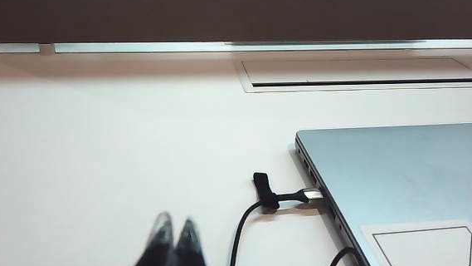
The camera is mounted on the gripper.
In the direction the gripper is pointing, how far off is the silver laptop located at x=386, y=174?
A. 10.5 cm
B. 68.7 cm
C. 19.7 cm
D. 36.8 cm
C
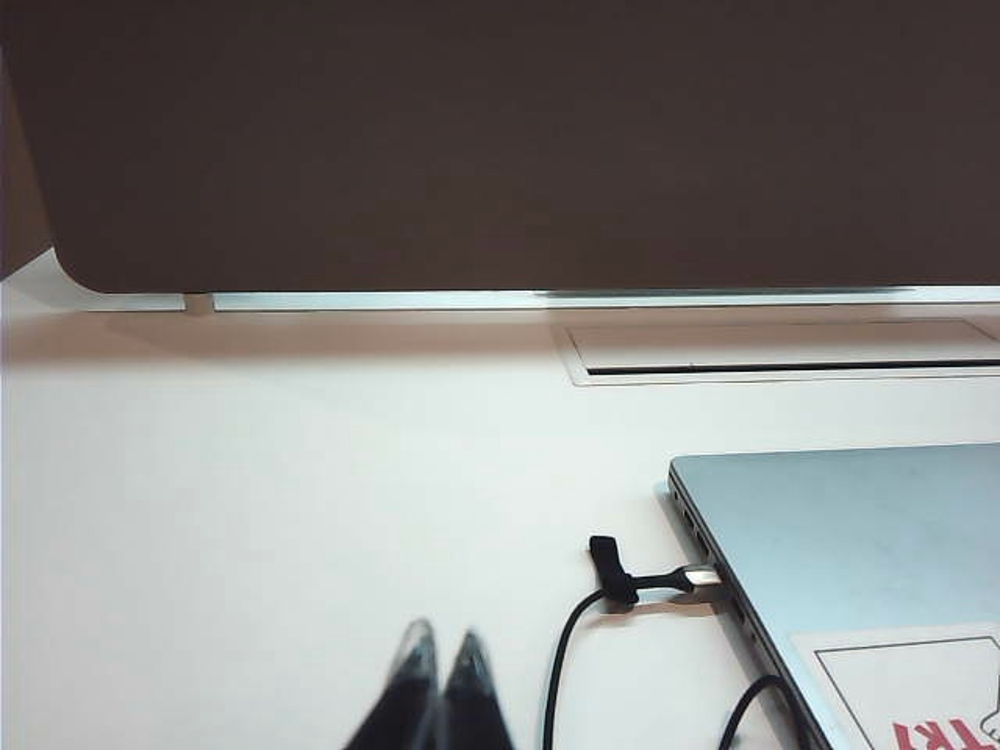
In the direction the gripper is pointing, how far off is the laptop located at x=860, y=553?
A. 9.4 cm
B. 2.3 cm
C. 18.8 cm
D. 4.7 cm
C
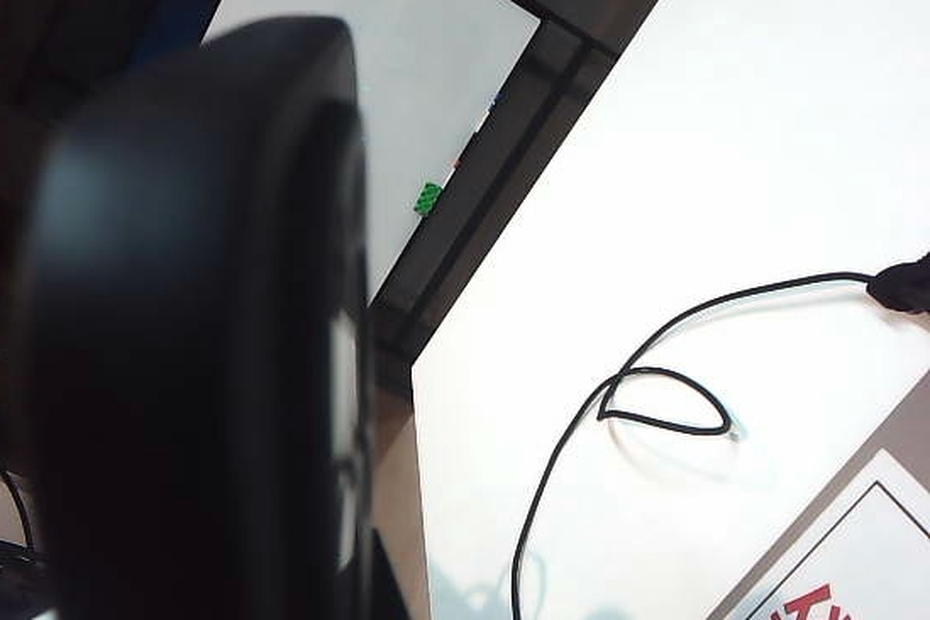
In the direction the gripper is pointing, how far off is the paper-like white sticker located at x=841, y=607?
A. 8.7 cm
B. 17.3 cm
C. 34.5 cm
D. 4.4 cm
A
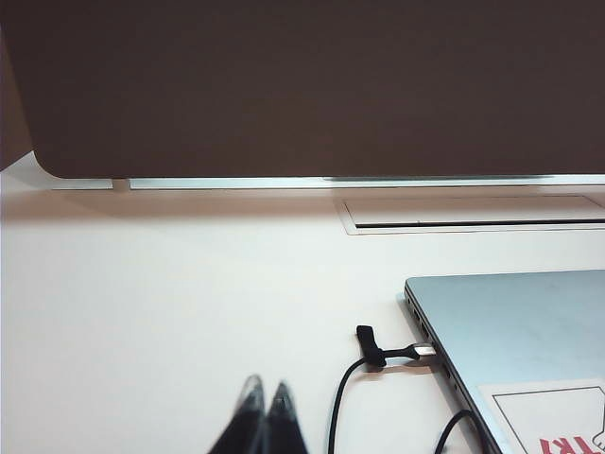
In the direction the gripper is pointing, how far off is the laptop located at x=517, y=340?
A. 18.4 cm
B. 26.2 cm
A
